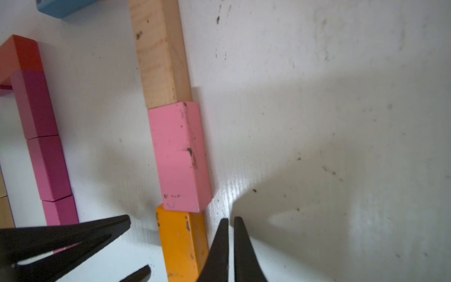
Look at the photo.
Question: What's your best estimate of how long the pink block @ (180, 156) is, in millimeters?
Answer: 60 mm.

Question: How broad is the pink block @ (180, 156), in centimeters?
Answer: 3.1 cm.

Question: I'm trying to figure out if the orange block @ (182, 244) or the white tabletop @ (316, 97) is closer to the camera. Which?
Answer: The white tabletop.

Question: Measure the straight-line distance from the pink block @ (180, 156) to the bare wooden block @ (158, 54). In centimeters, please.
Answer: 5.4 cm.

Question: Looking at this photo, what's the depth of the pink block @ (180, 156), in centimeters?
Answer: 9.1 cm.

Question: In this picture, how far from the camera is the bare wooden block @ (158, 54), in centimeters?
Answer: 8.7 cm.

